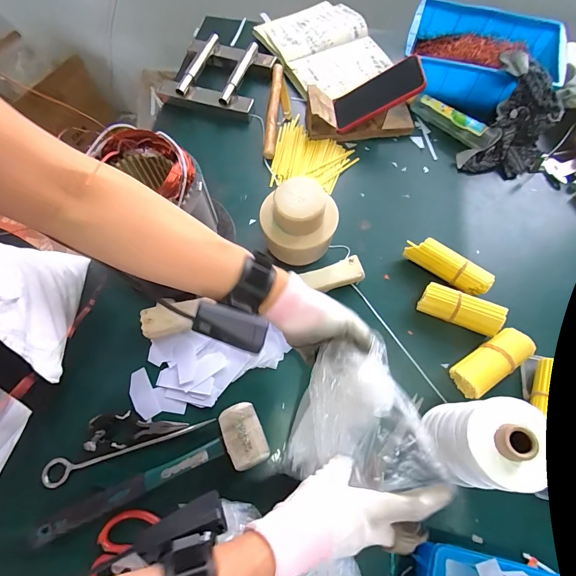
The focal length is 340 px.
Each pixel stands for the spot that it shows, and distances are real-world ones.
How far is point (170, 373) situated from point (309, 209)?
30.3 centimetres

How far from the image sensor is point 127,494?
0.41 metres

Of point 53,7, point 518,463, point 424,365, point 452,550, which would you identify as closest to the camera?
point 518,463

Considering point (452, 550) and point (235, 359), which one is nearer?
point (452, 550)

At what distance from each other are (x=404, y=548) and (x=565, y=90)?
820 millimetres

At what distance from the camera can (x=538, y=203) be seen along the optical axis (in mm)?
619

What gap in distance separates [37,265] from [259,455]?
1.259ft

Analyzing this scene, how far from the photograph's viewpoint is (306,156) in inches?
24.86

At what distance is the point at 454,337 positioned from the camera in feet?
1.65

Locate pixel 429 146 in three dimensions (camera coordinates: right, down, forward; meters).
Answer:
(0.273, -0.272, 0.655)

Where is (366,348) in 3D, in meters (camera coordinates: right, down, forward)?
(0.089, 0.069, 0.385)

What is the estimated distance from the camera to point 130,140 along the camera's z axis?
0.43m

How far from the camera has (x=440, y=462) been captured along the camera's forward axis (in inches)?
13.19

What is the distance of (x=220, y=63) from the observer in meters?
0.71

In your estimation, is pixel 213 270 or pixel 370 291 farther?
pixel 370 291

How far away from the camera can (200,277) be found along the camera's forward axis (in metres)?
0.32

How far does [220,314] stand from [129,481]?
0.27 meters

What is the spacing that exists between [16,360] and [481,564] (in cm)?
49.2

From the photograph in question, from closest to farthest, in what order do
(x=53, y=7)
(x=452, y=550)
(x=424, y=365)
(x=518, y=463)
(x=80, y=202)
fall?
1. (x=80, y=202)
2. (x=518, y=463)
3. (x=452, y=550)
4. (x=424, y=365)
5. (x=53, y=7)

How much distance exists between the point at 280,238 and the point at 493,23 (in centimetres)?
67.6

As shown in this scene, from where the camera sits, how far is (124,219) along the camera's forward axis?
0.28 metres

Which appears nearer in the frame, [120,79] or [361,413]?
[361,413]

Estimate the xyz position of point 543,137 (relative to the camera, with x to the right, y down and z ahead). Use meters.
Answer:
(0.474, -0.279, 0.632)
